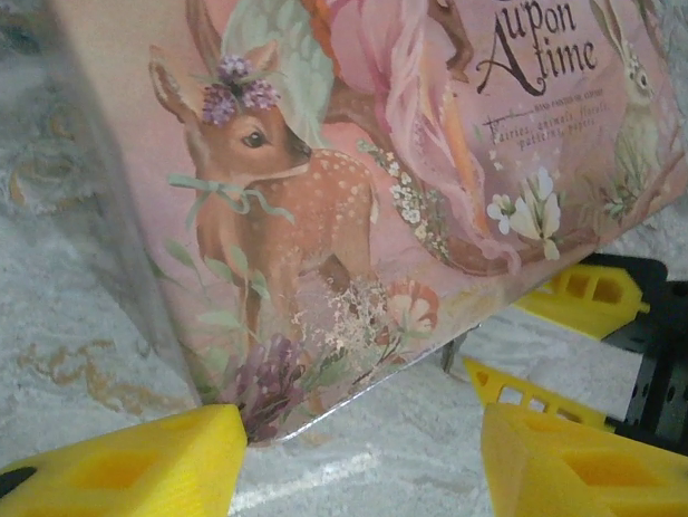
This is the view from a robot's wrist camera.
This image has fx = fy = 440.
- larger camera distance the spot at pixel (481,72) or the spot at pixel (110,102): the spot at pixel (481,72)
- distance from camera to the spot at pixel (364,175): 112 millimeters
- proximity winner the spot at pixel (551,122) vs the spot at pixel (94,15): the spot at pixel (94,15)
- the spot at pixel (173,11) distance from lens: 90 millimeters
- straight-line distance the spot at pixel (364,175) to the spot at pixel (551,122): 84 millimeters
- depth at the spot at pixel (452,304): 126 millimeters
